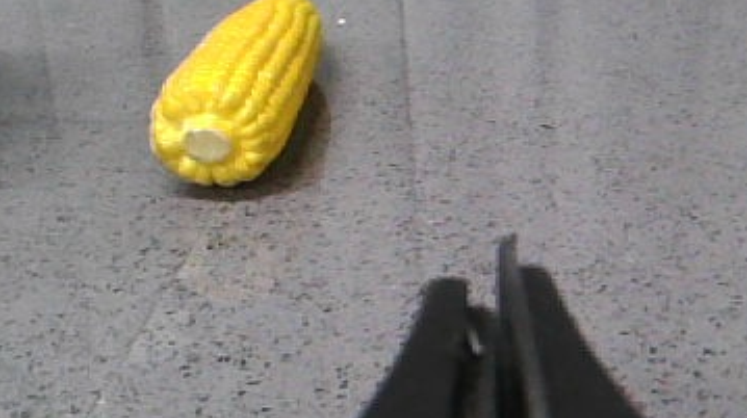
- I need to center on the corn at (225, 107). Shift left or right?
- left
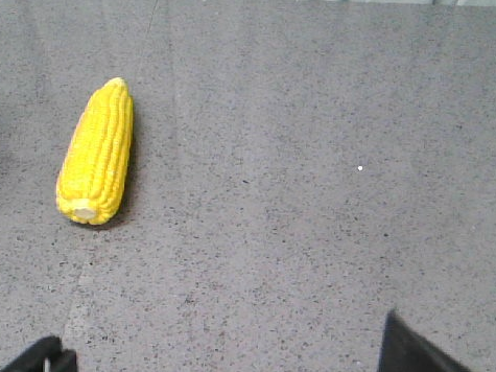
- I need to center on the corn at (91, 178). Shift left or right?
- left
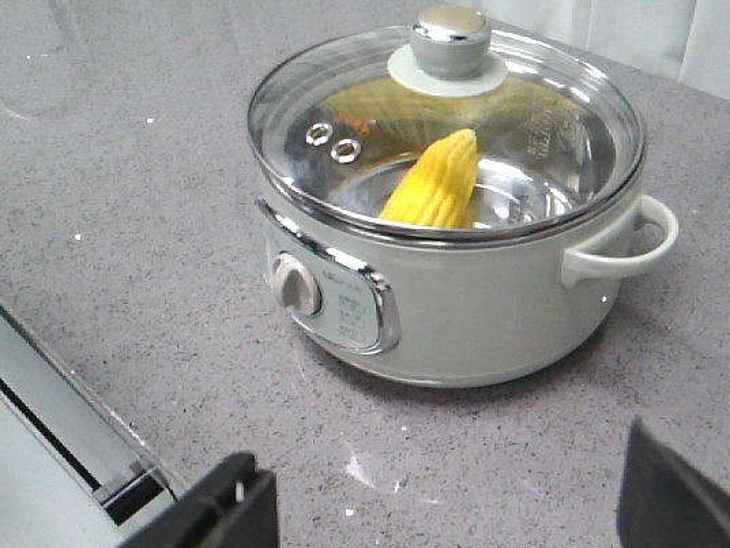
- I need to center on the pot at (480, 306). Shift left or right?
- right
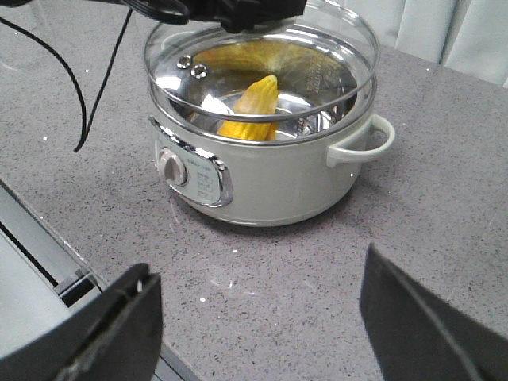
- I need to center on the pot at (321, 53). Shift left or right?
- right
